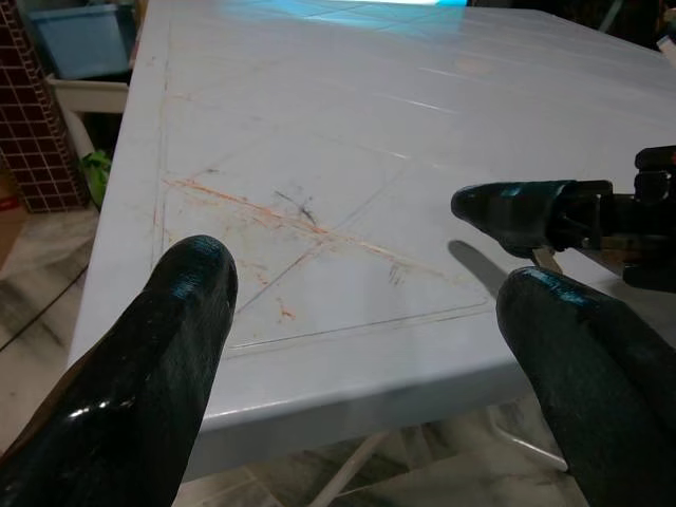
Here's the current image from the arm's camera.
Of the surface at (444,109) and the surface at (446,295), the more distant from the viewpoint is the surface at (444,109).
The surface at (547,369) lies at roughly 8.3 cm from the camera.
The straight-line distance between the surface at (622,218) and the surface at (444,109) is 27.1 cm.
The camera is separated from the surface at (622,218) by 15.5 cm.
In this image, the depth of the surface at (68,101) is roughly 108.8 cm.
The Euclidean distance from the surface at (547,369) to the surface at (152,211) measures 22.5 cm.
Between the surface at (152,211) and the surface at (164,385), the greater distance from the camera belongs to the surface at (152,211).
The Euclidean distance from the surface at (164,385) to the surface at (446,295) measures 17.0 cm.
